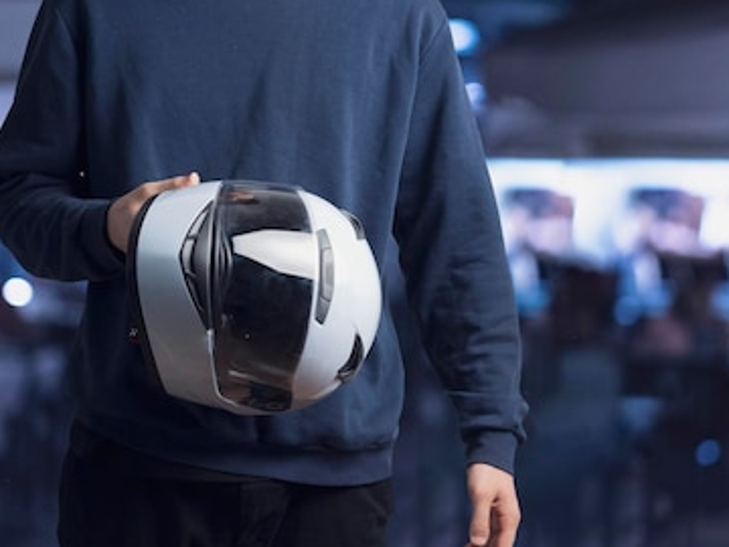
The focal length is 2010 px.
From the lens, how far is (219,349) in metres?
1.81

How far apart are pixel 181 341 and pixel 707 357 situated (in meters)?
8.44

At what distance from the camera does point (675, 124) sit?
8524mm

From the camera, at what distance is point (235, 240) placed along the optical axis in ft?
5.90

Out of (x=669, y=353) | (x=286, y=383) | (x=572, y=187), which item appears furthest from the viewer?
(x=572, y=187)

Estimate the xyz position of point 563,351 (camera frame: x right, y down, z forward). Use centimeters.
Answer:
(80, 31, 807)

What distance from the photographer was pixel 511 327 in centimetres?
204

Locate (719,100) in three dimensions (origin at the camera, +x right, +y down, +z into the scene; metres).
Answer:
(1.13, -0.55, 6.37)

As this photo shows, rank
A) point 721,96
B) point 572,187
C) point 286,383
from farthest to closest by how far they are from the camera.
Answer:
1. point 572,187
2. point 721,96
3. point 286,383

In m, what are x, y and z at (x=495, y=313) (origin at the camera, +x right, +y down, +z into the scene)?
(0.13, 0.04, 2.02)

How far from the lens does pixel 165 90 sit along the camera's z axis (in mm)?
1898

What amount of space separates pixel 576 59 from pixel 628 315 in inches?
270

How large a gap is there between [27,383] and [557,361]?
2.51 metres

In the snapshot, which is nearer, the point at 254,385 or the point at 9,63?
the point at 254,385

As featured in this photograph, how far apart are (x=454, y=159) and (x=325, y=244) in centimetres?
25

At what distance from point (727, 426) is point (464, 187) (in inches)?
298

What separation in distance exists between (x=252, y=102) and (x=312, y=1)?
12cm

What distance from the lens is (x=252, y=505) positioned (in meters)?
1.88

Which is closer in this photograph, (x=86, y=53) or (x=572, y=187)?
(x=86, y=53)

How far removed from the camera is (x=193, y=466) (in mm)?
1879

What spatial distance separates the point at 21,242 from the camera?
1.94 metres

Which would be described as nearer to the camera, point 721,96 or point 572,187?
point 721,96

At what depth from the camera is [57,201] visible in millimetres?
1890
